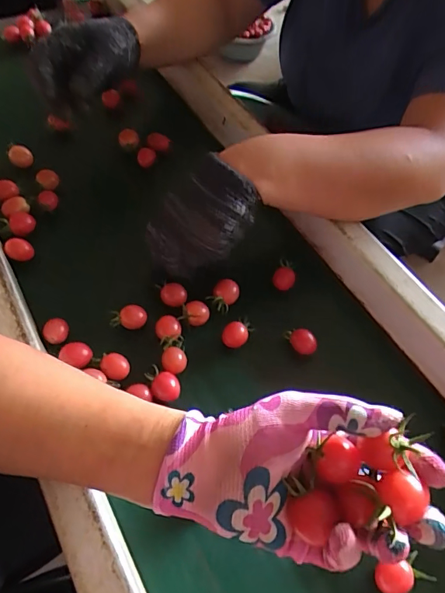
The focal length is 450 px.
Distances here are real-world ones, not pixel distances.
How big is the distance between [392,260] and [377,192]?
0.225ft

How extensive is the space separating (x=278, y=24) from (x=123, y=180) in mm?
2078

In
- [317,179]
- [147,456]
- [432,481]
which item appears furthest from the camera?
[317,179]

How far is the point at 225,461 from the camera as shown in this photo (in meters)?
0.253

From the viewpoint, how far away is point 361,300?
18.89 inches

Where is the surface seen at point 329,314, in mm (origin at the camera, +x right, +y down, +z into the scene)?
(112, 19, 471)

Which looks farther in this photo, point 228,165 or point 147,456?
point 228,165

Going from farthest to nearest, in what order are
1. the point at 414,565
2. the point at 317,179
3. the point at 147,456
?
the point at 317,179 → the point at 414,565 → the point at 147,456

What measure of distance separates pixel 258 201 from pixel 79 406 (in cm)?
25.2

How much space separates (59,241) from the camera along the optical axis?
0.560m

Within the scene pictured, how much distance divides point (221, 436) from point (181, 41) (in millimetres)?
754

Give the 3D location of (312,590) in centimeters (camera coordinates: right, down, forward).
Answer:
(6.7, 22.2, 33.9)

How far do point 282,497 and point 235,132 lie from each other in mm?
478

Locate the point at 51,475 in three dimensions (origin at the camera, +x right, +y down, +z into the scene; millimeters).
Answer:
(-110, 116, 290)

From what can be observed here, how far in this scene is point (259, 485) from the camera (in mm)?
253

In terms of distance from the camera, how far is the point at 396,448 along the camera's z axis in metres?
0.243

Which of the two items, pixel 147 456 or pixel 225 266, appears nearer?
pixel 147 456

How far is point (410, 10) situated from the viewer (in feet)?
1.768

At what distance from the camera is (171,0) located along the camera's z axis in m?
0.738

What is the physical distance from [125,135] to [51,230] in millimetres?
163

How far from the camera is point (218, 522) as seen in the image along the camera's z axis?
0.833ft

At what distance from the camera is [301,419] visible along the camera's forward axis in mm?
256

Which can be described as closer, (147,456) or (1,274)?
(147,456)
